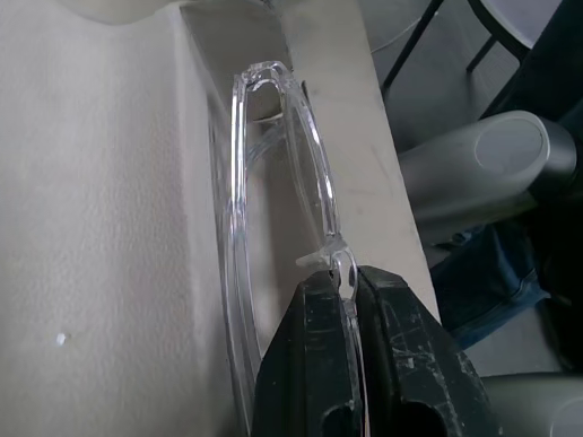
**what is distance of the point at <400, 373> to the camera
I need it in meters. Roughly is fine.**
I'd estimate 0.06 m.

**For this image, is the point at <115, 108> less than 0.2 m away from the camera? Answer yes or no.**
Yes.

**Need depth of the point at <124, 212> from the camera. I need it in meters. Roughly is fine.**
Roughly 0.10 m from the viewpoint.

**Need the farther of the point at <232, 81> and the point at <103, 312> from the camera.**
The point at <232, 81> is more distant.

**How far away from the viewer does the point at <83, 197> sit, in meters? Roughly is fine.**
It's 0.10 m away.

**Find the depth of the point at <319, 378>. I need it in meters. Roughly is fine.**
Close to 0.06 m.

